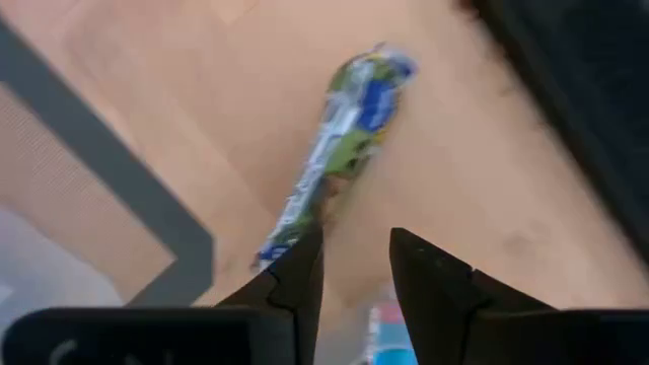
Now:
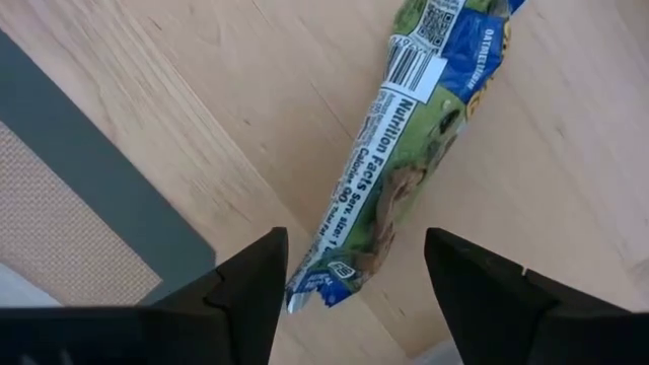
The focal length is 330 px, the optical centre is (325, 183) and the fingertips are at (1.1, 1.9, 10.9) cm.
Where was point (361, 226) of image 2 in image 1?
[306, 210]
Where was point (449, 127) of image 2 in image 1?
[362, 149]
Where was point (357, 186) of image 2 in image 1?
[302, 186]
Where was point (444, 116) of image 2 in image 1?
[359, 143]
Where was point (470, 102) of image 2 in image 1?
[377, 134]
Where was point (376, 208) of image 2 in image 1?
[316, 199]
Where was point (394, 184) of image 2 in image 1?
[328, 185]
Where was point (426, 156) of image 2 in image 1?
[348, 168]
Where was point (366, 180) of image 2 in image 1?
[308, 182]
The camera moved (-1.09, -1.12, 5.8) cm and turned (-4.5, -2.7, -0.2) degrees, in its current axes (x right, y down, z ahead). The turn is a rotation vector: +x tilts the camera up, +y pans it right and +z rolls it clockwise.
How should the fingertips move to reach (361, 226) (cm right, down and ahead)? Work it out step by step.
Same point in image 1: (306, 210)
Lens distortion: small
With the camera's turn undone = (306, 210) rotated by (4.5, 2.7, 0.2) degrees = (322, 184)
Parallax in y = 184 - 226 = -42 px
Pixels from centre = 184 - 183 = 1 px
Depth = (focal length * move down - pixels from centre * move ahead) / parallax = (330 * (-1.12) - 1 * 5.8) / (-42) = (-369.6 - 5.8) / (-42) = -375.4 / (-42) = 8.9 cm
Right of the camera = (x - centre x) * depth / focal length = (361 - 325) * 8.9 / 330 = 1.0 cm
Down from the camera = (y - centre y) * depth / focal length = (226 - 183) * 8.9 / 330 = 1.2 cm
From the fingertips = (right, down, depth) - fingertips = (1.0, 1.2, 8.9) - (1.1, 1.9, 10.9) = (-0.1, -0.7, -2.0) cm
Between the fingers? maybe
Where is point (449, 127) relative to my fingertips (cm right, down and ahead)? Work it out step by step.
Same point in image 1: (362, 149)
Lens distortion: small
With the camera's turn undone = (362, 149) rotated by (4.5, 2.7, 0.2) degrees = (379, 122)
Parallax in x = 379 - 449 = -70 px
Pixels from centre = 379 - 325 = 54 px
Depth = (focal length * move right - pixels from centre * move ahead) / parallax = (330 * (-1.09) - 54 * 5.8) / (-70) = (-359.7 - 313.2) / (-70) = -672.9 / (-70) = 9.6 cm
Right of the camera = (x - centre x) * depth / focal length = (449 - 325) * 9.6 / 330 = 3.6 cm
Down from the camera = (y - centre y) * depth / focal length = (127 - 183) * 9.6 / 330 = -1.6 cm
From the fingertips = (right, down, depth) - fingertips = (3.6, -1.6, 9.6) - (1.1, 1.9, 10.9) = (2.5, -3.5, -1.3) cm
Between the fingers? no
